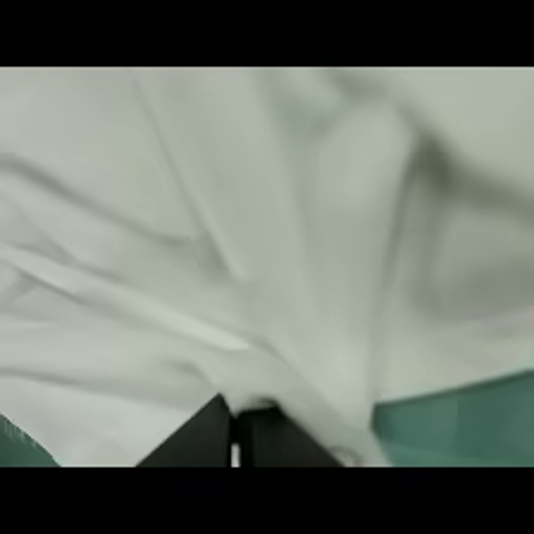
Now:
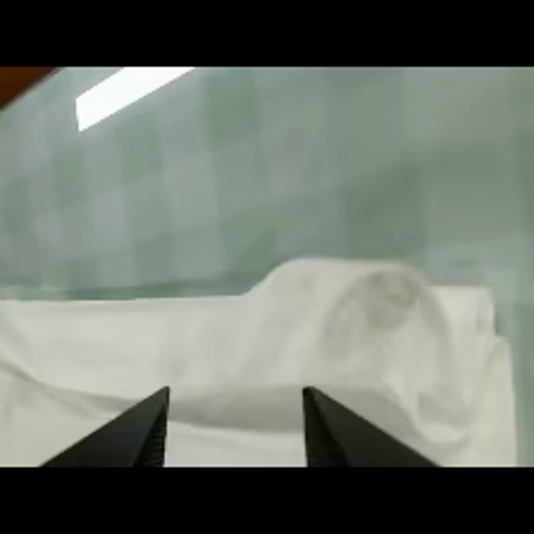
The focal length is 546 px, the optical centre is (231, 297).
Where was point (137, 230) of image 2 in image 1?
out of view
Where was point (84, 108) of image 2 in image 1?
out of view
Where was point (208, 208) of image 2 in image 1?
out of view
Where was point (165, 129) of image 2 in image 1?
out of view
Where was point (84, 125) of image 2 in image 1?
out of view
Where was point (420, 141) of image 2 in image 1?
out of view
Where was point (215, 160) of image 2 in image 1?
out of view
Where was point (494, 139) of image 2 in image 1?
out of view
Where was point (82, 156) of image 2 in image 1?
out of view
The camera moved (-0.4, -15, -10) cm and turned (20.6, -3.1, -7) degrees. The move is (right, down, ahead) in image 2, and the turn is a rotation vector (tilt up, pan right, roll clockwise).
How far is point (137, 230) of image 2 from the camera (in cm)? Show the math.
Match in image 1: out of view, so can't triangulate
Depth by eye ≈ 35.6 cm
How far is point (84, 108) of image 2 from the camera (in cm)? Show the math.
Match in image 1: out of view, so can't triangulate
Depth by eye ≈ 38.3 cm
